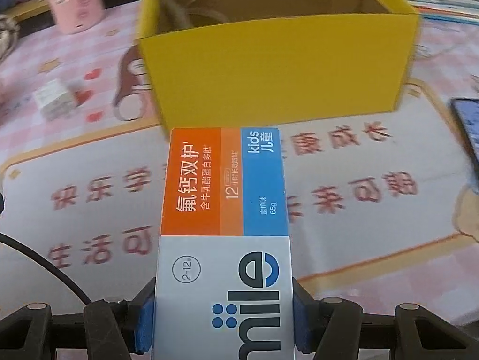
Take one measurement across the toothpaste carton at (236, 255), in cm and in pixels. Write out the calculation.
Actual size ≈ 4.8 cm
Edge pixels: (158, 255), (291, 255)
Size in pixels = 291 − 158 = 133 px
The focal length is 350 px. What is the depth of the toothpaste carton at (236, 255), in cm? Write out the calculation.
Distance = focal length × actual size ÷ size in pixels = 350 × 4.8 ÷ 133 = 12.6 cm
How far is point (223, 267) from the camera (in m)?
0.12
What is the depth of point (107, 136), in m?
0.36
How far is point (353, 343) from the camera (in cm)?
7.1
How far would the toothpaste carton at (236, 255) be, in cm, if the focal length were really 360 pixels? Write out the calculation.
Distance = focal length × actual size ÷ size in pixels = 360 × 4.8 ÷ 133 = 13.0 cm
